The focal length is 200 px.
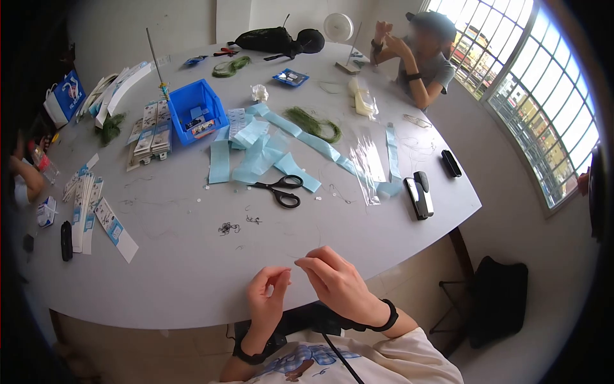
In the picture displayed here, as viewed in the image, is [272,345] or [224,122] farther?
[224,122]

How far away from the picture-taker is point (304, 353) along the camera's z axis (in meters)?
0.260

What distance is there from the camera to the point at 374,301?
0.784ft

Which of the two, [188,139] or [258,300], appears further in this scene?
[188,139]

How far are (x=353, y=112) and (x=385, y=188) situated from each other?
0.291 meters

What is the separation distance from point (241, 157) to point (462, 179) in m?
0.759

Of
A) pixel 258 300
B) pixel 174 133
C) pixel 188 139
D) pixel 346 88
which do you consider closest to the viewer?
pixel 258 300

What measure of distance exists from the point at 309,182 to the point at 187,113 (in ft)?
1.321

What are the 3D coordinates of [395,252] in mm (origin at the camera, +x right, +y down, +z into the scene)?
(195, 131, 384)

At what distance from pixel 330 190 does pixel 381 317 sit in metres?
0.281

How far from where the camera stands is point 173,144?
411 mm

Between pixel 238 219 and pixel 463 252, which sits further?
pixel 463 252

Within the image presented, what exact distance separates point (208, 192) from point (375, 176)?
0.394 m

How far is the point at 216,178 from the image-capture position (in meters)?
0.386

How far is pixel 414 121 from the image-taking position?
2.221ft

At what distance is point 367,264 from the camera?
36.0cm

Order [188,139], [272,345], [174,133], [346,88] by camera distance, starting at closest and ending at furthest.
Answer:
[272,345] → [188,139] → [174,133] → [346,88]

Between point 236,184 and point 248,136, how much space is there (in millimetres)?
114

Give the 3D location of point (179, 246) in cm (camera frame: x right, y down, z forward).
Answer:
(-23.7, 10.1, 30.0)

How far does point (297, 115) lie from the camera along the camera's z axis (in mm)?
524

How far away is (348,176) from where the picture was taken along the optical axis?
455 millimetres

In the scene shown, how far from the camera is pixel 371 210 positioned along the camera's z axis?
426mm

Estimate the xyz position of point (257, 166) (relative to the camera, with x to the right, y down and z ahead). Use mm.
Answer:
(-104, -56, 406)
